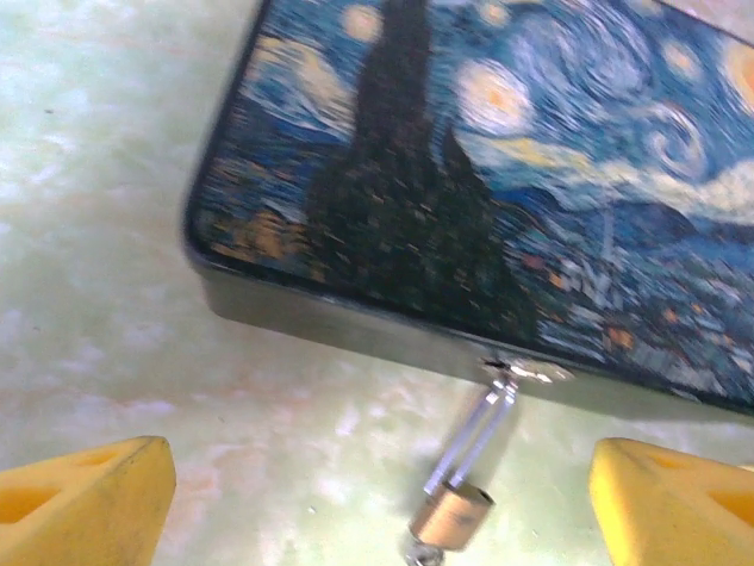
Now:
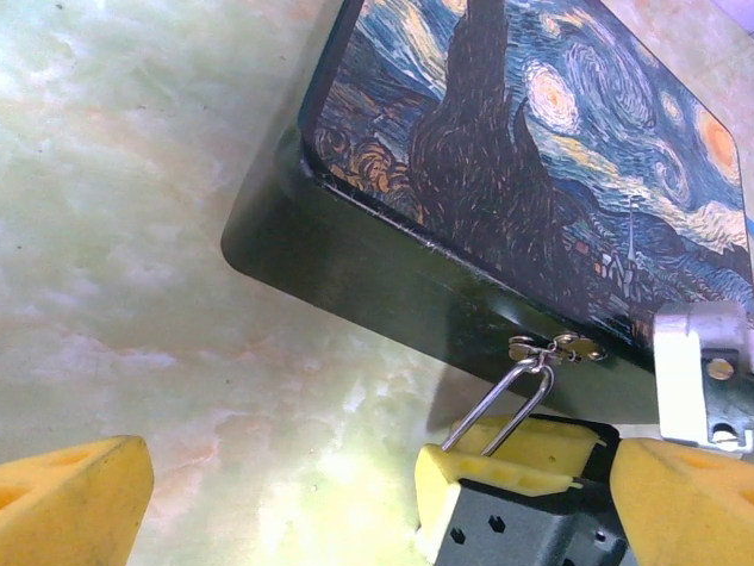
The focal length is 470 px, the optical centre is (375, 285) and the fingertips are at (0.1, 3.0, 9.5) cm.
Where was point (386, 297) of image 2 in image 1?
[347, 331]
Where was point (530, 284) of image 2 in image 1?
[458, 316]
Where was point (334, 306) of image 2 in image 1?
[317, 337]
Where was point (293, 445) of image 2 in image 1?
[288, 471]
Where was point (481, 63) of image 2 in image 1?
[395, 85]
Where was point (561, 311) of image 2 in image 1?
[499, 339]
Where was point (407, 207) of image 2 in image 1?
[301, 267]
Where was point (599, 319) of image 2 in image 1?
[555, 339]
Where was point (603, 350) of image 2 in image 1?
[569, 369]
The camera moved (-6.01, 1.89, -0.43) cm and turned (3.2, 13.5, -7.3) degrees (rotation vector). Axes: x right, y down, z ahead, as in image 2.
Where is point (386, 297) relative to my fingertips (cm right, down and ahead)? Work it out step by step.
In image 1: (347, 331)
Lens distortion: small
With the camera's turn undone = (347, 331) rotated by (-3.2, -13.5, 7.3) degrees = (224, 349)
Shift in x = 224 - 386 = -162 px
Pixels from centre = 224 - 375 = -151 px
Depth = (focal length * move right - pixels from centre * move ahead) / shift = (470 * (-6.01) - (-151) * (-0.43)) / (-162) = (-2824.7 - 64.93) / (-162) = -2889.63 / (-162) = 17.8 cm
Right of the camera = (x - centre x) * depth / focal length = (386 - 375) * 17.8 / 470 = 0.4 cm
Down from the camera = (y - centre y) * depth / focal length = (297 - 285) * 17.8 / 470 = 0.5 cm
Offset = (right, down, depth) - fingertips = (0.4, 0.5, 17.8) - (0.1, 3.0, 9.5) = (0.3, -2.5, 8.3) cm
Between the fingers? no
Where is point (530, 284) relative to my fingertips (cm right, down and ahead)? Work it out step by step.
In image 1: (458, 316)
Lens distortion: small
With the camera's turn undone = (458, 316) rotated by (-3.2, -13.5, 7.3) degrees = (341, 345)
Shift in x = 341 - 530 = -189 px
Pixels from centre = 341 - 375 = -34 px
Depth = (focal length * move right - pixels from centre * move ahead) / shift = (470 * (-6.01) - (-34) * (-0.43)) / (-189) = (-2824.7 - 14.62) / (-189) = -2839.32 / (-189) = 15.0 cm
Right of the camera = (x - centre x) * depth / focal length = (530 - 375) * 15.0 / 470 = 4.9 cm
Down from the camera = (y - centre y) * depth / focal length = (284 - 285) * 15.0 / 470 = 0.0 cm
Offset = (right, down, depth) - fingertips = (4.9, 0.0, 15.0) - (0.1, 3.0, 9.5) = (4.8, -3.0, 5.5) cm
Between the fingers? no
